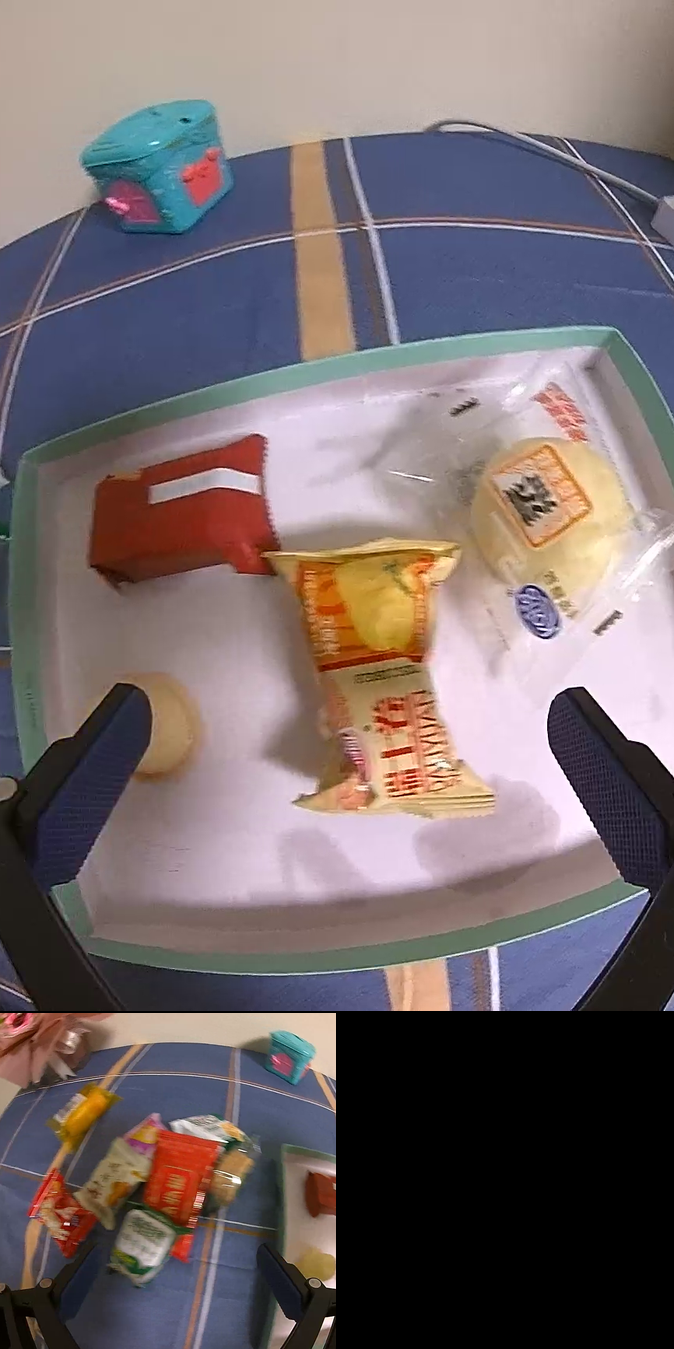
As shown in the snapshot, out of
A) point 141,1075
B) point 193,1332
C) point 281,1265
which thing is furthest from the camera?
point 141,1075

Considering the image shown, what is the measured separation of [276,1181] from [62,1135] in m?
0.286

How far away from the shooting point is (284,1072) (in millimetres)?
243

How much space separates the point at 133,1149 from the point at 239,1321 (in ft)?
0.684

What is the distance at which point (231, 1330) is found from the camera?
5.04 inches

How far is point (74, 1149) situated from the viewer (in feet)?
0.790

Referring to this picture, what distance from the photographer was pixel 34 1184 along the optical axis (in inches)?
9.03

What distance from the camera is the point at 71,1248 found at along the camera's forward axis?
17.1 cm

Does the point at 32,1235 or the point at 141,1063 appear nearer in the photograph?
the point at 32,1235

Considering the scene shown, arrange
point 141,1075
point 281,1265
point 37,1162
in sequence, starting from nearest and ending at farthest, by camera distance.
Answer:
point 281,1265 → point 37,1162 → point 141,1075

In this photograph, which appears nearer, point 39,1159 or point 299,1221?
point 299,1221

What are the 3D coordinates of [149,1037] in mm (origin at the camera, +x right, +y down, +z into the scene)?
(-50, -345, 342)

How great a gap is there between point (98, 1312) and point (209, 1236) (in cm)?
14.6

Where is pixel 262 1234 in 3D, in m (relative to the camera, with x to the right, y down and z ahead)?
(0.096, 0.054, 0.164)

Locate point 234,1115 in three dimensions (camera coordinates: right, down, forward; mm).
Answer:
(87, -89, 226)

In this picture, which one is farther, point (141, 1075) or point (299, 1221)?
point (141, 1075)

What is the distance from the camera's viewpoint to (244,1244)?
0.164 meters

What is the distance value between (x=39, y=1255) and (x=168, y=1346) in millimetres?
191

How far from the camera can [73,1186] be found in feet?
0.707

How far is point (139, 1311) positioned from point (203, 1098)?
0.278 metres

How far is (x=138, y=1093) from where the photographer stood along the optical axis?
26.7 centimetres

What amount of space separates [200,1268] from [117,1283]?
8.7cm

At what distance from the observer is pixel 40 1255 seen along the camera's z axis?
185 mm
